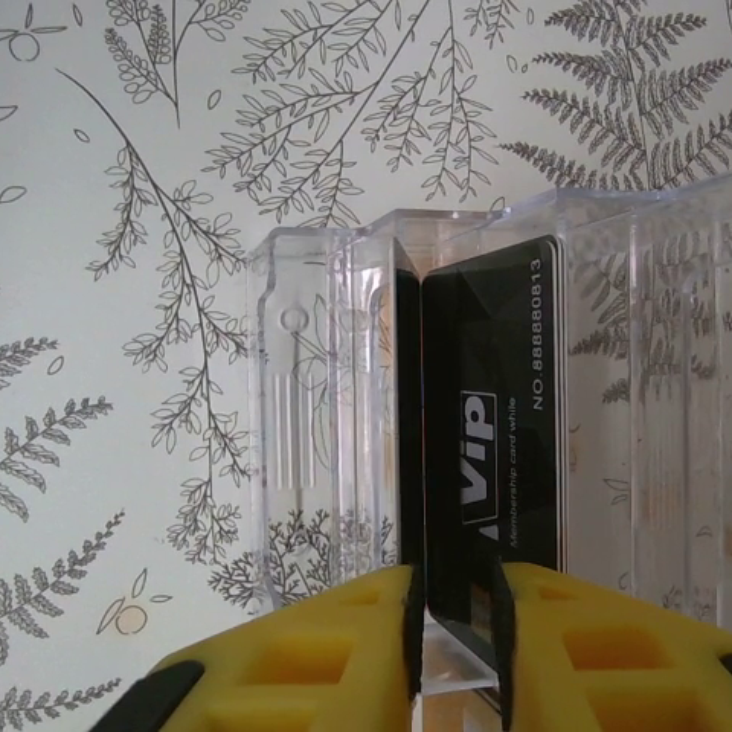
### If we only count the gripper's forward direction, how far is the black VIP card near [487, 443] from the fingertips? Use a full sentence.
The forward offset of the black VIP card near [487, 443] from the gripper's fingertips along the gripper's axis is 3.2 centimetres.

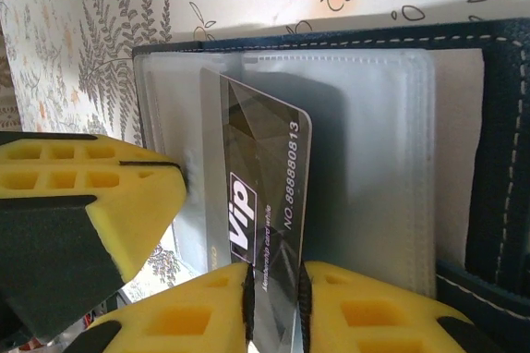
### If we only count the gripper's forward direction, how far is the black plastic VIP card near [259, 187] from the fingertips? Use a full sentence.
The forward offset of the black plastic VIP card near [259, 187] from the gripper's fingertips along the gripper's axis is 1.3 centimetres.

